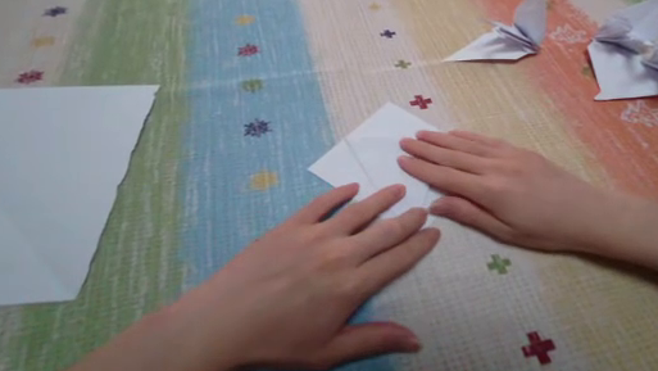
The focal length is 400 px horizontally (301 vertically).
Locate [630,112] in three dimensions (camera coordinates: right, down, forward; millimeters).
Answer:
(279, -81, 326)

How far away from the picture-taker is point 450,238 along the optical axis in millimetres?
305

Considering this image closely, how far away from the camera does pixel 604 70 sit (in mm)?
334

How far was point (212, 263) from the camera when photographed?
0.32m

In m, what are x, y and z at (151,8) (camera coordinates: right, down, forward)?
(-0.200, -0.256, 0.421)

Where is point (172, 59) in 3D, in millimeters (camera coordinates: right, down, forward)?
(-154, -162, 391)

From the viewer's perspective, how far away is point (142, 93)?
1.234 feet

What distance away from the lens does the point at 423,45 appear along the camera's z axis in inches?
14.60

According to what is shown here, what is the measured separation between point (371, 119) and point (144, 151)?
0.19 m

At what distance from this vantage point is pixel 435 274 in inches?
11.84

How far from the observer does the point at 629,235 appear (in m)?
0.26

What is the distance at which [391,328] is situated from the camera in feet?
0.90

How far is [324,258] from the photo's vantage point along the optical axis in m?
0.27
